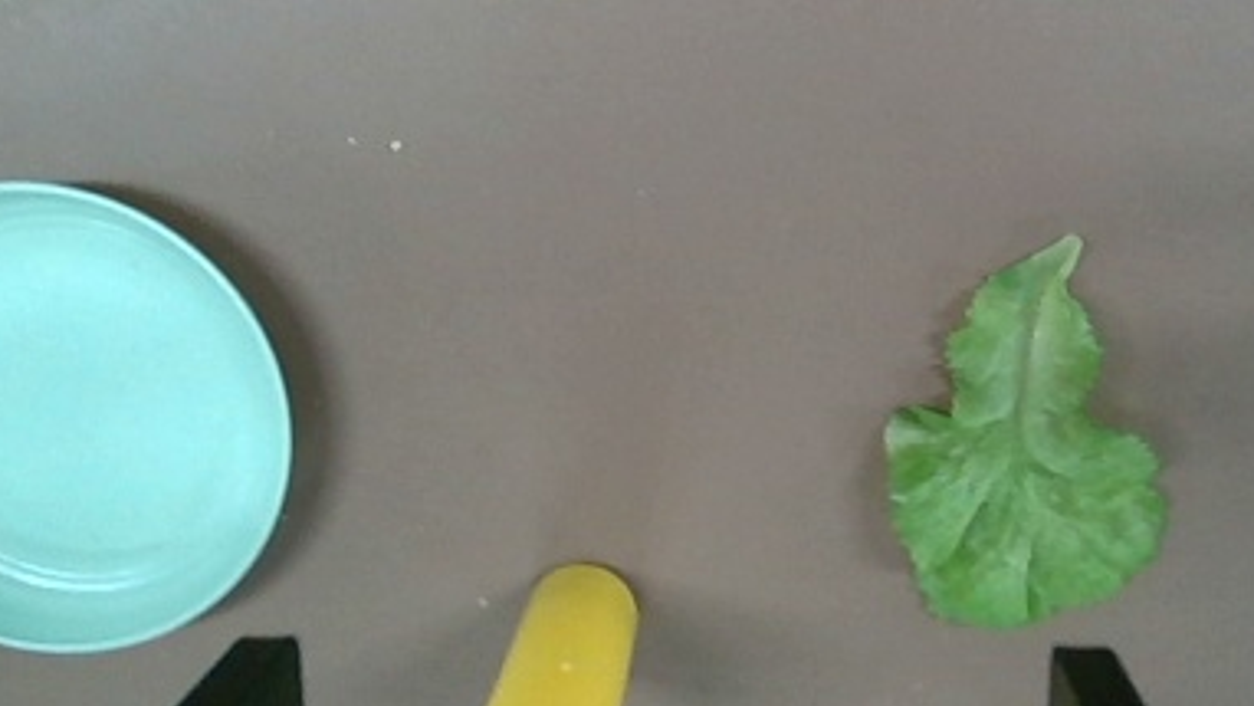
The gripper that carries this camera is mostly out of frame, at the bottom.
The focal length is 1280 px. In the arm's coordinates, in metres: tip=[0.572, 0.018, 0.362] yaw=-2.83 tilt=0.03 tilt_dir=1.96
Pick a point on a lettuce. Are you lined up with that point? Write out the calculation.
Lettuce: at (1025, 490)
Going straight down, the gripper lands at: (735, 227)
Gap right in the image ≈ 0.120 m
Gap up in the image ≈ -0.114 m
Image right, in the arm's axes = (cos(yaw), sin(yaw)) = (cos(-2.83), sin(-2.83)) = (-0.952, -0.307)
Image up, in the arm's axes = (-sin(yaw), cos(yaw)) = (0.307, -0.952)
Move = gap right × image right + gap up × image up = 0.120 × (-0.952, -0.307) + (-0.114) × (0.307, -0.952) = (-0.149, 0.072) m
New position = tip + move = (0.572, 0.018) + (-0.149, 0.072) = (0.423, 0.090) m
Distance to move = √((-0.149)² + 0.072²) = 0.165 m
Lined up (within 0.02 m)? 0.165 ≥ 0.02, so no
